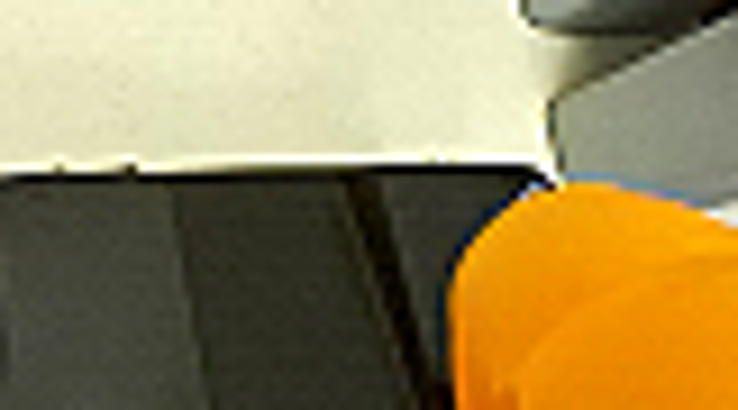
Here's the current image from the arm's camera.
[INFO] the point at 697,277 camera distance: 139 millimeters
[INFO] viewer distance to the point at 223,4: 941 millimeters
[INFO] which nearer the point at 31,205 or the point at 615,132: the point at 31,205
[INFO] 3D distance between the point at 223,4 and the point at 414,41: 250 millimeters
